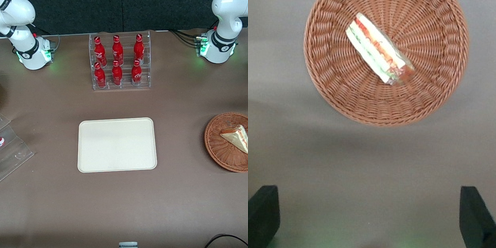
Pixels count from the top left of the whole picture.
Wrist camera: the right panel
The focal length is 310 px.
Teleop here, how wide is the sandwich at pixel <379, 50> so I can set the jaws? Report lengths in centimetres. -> Around 5.3 centimetres.
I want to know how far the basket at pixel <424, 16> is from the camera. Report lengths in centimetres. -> Around 57.8 centimetres.
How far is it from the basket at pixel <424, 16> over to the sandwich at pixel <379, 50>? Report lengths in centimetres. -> Around 13.0 centimetres.
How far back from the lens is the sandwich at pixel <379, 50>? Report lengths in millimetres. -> Around 506 millimetres.
